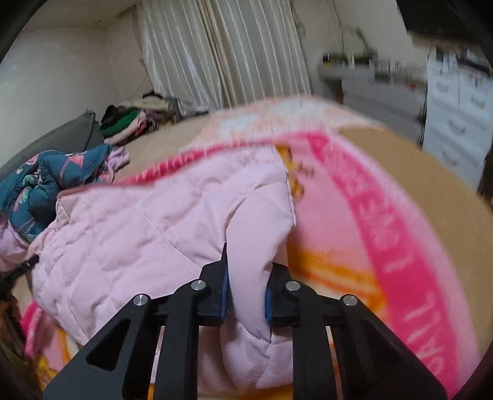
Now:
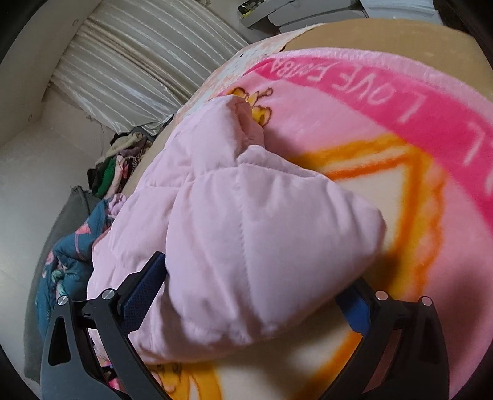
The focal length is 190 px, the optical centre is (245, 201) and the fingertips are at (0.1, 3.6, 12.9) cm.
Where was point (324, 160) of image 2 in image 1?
[322, 265]
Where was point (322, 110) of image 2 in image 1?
[340, 223]
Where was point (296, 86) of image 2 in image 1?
[333, 185]
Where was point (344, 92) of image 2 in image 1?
[364, 218]
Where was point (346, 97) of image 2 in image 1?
[363, 223]
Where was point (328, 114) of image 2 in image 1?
[342, 230]
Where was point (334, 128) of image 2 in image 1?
[340, 245]
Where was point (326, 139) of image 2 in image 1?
[331, 250]
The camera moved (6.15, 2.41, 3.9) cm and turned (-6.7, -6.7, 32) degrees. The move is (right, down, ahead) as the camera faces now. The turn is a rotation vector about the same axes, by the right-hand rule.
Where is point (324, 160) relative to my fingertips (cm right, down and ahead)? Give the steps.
Same point in image 1: (322, 265)
Lens distortion: too large to triangulate
Depth ≈ 15.2 cm
Right of the camera ≈ 6.9 cm
Down from the camera ≈ -3.7 cm
Offset = (right, down, depth) - fingertips = (6.9, -3.7, 15.2) - (0.1, 3.6, 12.9) = (6.8, -7.3, 2.3) cm
Would closing now pinch that exact spot? no
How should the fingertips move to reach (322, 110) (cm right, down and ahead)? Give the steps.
Same point in image 1: (340, 223)
Lens distortion: noticeable, but triangulation still works here
Corrected for the turn = (340, 223) rotated by (6.7, 6.7, -32) degrees = (360, 138)
Parallax in x = 360 - 322 = 38 px
Pixels from centre = 360 - 245 = 115 px
Depth = (focal length · move right - pixels from centre · move ahead) / parallax = (190 · 6.15 - 115 · 3.9) / 38 = (1168.5 - 448.5) / 38 = 720 / 38 = 18.9 cm
Right of the camera ≈ 9.1 cm
Down from the camera ≈ -10.6 cm
Offset = (right, down, depth) - fingertips = (9.1, -10.6, 18.9) - (0.1, 3.6, 12.9) = (9.0, -14.2, 6.0) cm
Would closing now pinch that exact spot? no
